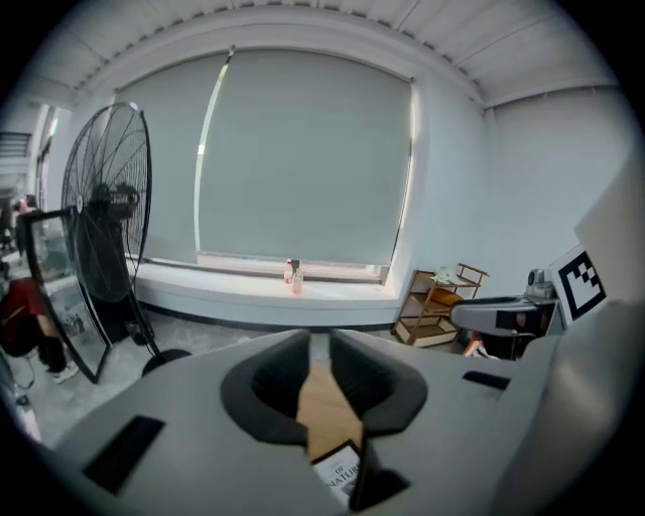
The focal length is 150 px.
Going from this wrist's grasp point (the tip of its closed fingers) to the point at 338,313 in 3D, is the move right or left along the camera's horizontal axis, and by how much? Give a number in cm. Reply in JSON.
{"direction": "right", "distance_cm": 12.2}

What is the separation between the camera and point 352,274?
1.726 meters

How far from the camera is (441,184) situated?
122.4cm

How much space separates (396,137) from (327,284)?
5.599ft

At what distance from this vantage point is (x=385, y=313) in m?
1.495

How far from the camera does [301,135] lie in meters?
1.135

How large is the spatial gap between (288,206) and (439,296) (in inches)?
68.62

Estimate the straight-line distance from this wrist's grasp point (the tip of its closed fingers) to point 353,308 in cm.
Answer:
136.7

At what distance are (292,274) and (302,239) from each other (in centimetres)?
33.4

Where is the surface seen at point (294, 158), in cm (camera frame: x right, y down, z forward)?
(-25.7, -86.0, 118.9)

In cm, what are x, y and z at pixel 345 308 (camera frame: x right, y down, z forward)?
(19.4, 48.3, 136.1)

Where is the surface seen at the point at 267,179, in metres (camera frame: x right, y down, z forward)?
(-0.492, -0.671, 1.201)

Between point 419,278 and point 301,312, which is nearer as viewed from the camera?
point 301,312

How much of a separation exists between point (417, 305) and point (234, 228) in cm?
206.0

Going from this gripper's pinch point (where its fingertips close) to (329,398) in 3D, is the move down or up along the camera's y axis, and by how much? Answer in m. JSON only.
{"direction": "down", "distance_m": 0.468}

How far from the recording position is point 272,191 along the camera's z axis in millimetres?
1237

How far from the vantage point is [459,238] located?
1455mm

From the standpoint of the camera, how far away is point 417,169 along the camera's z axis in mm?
1263

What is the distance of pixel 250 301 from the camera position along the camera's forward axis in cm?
116.2

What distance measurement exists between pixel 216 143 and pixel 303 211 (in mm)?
1054

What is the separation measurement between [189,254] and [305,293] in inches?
48.67

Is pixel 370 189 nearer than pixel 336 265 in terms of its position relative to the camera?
Yes

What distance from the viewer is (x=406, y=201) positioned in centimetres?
144.2

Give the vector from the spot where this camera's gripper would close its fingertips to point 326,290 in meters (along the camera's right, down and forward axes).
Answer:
(0.010, 0.269, 1.309)

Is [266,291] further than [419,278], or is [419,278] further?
[419,278]
